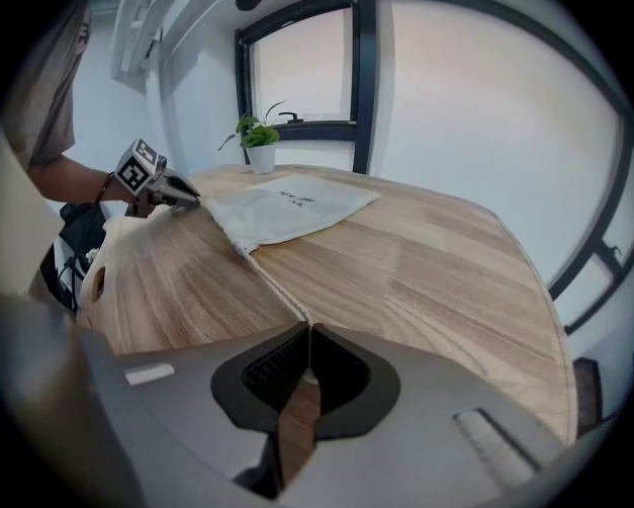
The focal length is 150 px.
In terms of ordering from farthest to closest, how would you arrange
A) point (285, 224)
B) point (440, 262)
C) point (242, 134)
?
point (242, 134) > point (285, 224) > point (440, 262)

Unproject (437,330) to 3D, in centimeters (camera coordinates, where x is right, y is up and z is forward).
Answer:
(10.0, -6.3, 10.1)

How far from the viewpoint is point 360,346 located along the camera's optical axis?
0.234ft

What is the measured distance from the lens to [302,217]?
0.23 m

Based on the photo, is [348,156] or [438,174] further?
[348,156]

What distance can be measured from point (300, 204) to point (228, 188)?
0.918 ft

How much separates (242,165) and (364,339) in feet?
2.91

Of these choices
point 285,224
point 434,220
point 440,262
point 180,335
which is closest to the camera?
point 180,335

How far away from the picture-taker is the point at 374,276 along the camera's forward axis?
0.15 m

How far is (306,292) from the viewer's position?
0.440 ft

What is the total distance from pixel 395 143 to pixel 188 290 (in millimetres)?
918

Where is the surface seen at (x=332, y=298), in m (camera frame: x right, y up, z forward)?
(0.013, -0.038, 0.130)

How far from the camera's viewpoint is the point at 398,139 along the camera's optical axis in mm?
589

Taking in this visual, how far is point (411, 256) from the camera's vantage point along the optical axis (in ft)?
0.55

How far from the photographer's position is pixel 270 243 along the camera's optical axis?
0.18 meters

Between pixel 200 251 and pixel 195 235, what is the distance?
5.5 cm

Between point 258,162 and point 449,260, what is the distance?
0.57m

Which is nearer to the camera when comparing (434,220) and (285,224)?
(285,224)

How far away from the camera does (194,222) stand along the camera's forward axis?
242 millimetres

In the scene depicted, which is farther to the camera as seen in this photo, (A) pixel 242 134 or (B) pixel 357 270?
(A) pixel 242 134

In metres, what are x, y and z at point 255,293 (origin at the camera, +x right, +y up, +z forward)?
(-0.057, -0.037, 0.132)

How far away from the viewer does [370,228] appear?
0.21 meters

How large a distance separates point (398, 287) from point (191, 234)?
30.4 centimetres
